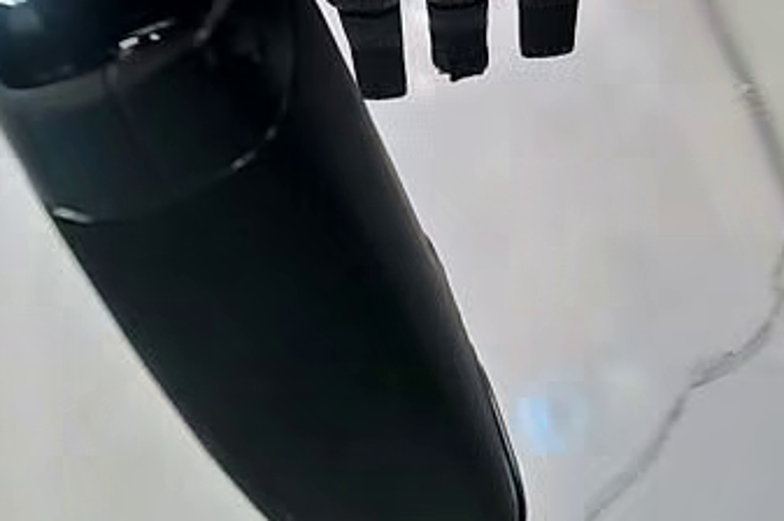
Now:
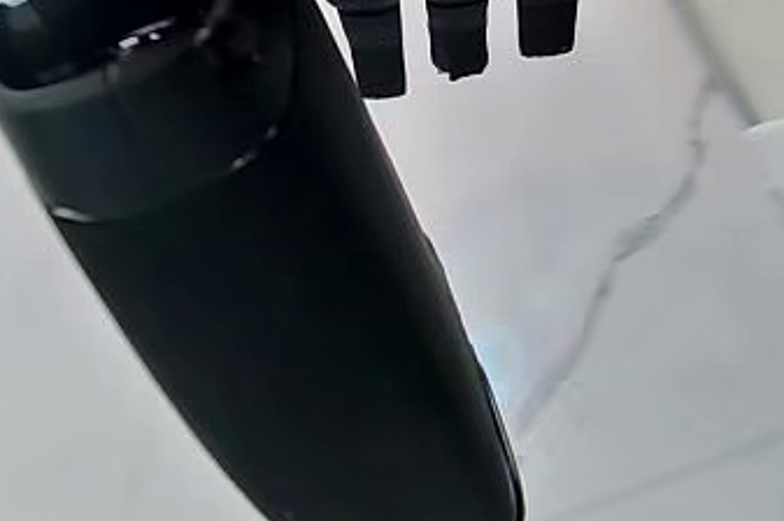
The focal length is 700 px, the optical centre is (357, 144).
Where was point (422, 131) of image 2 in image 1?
[521, 239]
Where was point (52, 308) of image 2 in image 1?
hidden
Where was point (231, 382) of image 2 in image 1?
on the gripper
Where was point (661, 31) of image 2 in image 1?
[756, 183]
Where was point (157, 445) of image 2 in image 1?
hidden
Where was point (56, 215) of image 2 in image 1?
on the gripper
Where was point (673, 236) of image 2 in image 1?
[745, 375]
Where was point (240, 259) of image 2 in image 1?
on the gripper
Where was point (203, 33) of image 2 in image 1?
on the gripper
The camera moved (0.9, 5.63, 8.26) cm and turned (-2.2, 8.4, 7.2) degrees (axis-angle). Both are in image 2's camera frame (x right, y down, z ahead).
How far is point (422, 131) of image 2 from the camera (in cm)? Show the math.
Same point in image 1: (521, 239)
Lens distortion: small
Corrected for the turn = (521, 239) rotated by (2.2, -8.4, -7.2) degrees = (424, 195)
Shift in y = 195 - 131 = 64 px
Pixels from centre = 195 - 144 = 51 px
Depth = (focal length × move down - pixels from centre × move ahead) / shift = (700 × 5.63 - 51 × 8.26) / 64 = (3941 - 421.26) / 64 = 3519.74 / 64 = 55.0 cm
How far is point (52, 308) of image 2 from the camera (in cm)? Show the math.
Same point in image 1: hidden, so can't triangulate
Depth ≈ 60.0 cm
